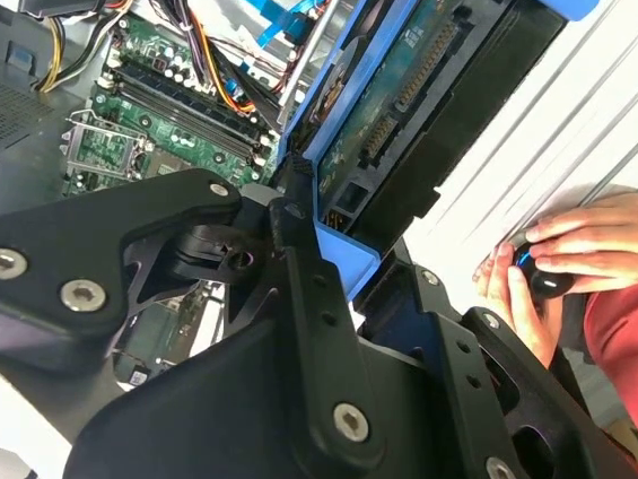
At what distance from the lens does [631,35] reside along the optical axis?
38.6 centimetres

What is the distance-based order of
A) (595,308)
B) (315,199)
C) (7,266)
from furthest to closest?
(595,308)
(315,199)
(7,266)

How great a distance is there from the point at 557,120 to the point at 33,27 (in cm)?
48.5

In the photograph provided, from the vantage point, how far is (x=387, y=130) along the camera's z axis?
11.4 centimetres

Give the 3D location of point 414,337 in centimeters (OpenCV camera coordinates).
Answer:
(2.2, 2.2, 10.3)

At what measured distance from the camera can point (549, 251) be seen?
45.2 centimetres

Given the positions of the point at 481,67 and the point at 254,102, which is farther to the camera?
the point at 254,102

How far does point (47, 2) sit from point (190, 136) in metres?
0.17

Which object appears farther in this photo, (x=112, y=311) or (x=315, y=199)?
(x=315, y=199)

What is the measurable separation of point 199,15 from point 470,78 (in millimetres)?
349

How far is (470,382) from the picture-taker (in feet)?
0.28

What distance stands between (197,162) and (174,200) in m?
0.35

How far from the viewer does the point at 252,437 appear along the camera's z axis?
63mm

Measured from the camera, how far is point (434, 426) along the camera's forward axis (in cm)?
7.9

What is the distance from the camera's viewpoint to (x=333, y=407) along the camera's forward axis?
0.06 metres

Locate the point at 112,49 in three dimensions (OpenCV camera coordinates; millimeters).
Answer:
(-180, -165, 378)

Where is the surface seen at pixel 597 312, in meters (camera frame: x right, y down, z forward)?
(0.463, 0.121, 0.752)

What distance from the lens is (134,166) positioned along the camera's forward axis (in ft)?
1.42

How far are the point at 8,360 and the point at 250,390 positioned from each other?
34 mm

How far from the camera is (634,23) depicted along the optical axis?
0.38 metres

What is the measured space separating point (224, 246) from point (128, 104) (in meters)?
0.35

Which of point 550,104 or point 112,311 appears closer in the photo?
point 112,311

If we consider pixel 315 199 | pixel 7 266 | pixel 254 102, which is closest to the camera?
pixel 7 266
